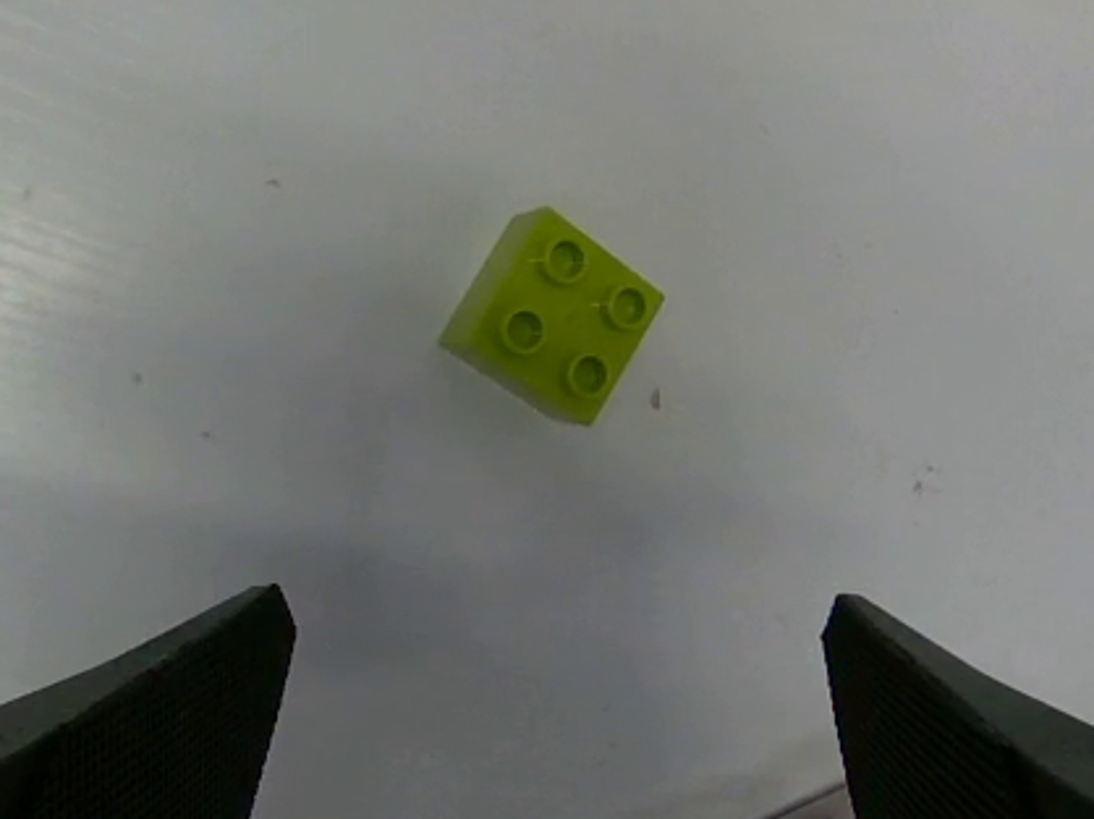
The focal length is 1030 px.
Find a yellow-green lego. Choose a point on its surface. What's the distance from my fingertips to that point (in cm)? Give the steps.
Where the fingertips would meet: pixel (552, 609), depth ≈ 14.9 cm
Yellow-green lego: pixel (553, 317), depth ≈ 19.9 cm
Ahead = object depth − fingertip depth = 19.9 − 14.9 = 5.0 cm
Right of the fingertips ≈ -0.2 cm
Down from the fingertips ≈ -5.1 cm
Total distance = √(ahead² + right² + down²) = √(5.0² + (-0.2)² + (-5.1)²) = 7.1 cm
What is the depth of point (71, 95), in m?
0.176
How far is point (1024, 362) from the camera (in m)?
0.274
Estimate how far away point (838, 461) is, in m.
0.253
